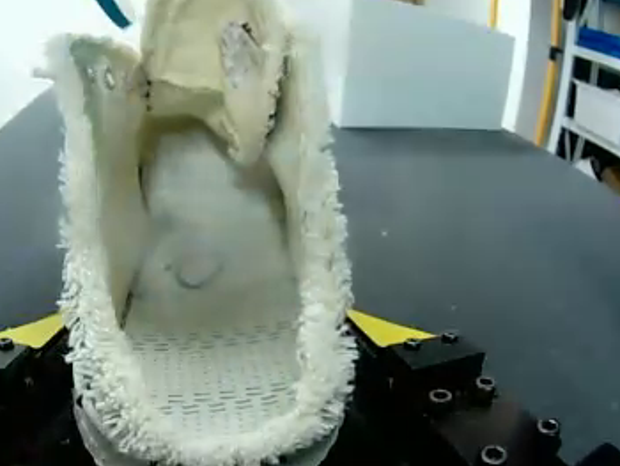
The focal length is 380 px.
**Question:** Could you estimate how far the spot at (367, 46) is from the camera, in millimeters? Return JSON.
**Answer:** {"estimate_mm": 347}

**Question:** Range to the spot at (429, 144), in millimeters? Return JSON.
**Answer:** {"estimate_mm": 381}

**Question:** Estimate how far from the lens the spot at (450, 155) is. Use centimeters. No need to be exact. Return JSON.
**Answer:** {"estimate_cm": 36}

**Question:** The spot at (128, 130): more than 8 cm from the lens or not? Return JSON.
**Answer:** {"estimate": true}

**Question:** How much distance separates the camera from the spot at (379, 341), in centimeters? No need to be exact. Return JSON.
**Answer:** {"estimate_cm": 9}

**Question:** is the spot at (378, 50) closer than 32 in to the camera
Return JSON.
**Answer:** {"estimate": true}

